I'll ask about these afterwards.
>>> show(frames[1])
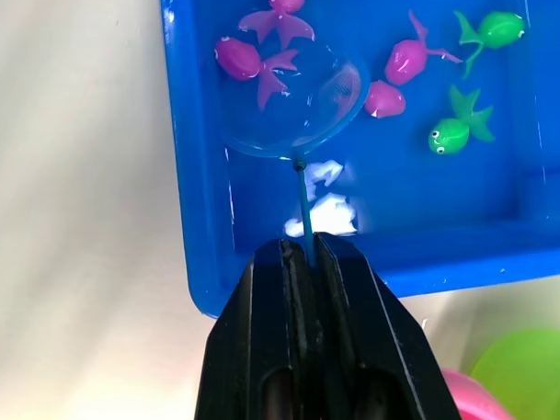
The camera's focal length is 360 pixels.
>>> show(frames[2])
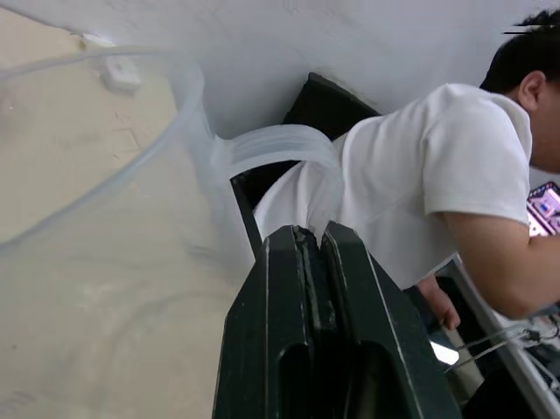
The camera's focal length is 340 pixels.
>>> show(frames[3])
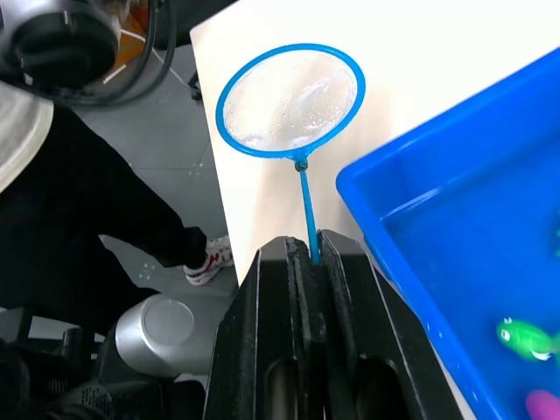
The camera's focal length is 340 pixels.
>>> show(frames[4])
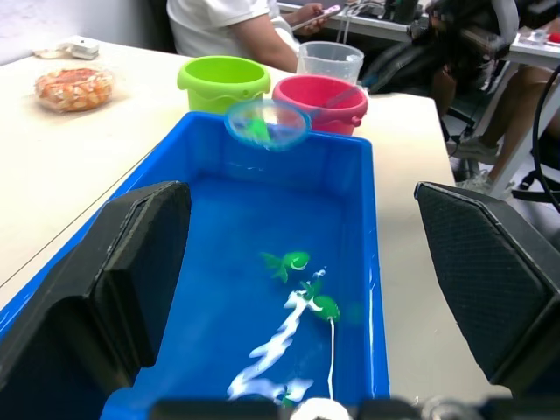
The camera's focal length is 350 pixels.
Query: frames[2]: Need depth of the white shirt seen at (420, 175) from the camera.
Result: 0.529 meters
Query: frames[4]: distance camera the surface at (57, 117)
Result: 0.472 meters
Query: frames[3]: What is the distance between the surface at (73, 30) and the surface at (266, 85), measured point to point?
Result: 0.118 meters
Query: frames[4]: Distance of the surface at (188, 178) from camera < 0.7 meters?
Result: Yes
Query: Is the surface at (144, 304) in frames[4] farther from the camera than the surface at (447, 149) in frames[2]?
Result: No
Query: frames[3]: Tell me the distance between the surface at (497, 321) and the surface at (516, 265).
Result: 0.037 meters
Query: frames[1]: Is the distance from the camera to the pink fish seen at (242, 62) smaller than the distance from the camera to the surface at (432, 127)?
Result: Yes
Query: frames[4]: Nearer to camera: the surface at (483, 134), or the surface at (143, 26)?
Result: The surface at (143, 26)
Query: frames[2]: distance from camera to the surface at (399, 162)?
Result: 0.554 meters
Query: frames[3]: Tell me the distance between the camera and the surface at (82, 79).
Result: 0.216 meters
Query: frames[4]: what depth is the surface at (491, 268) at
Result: 0.066 meters
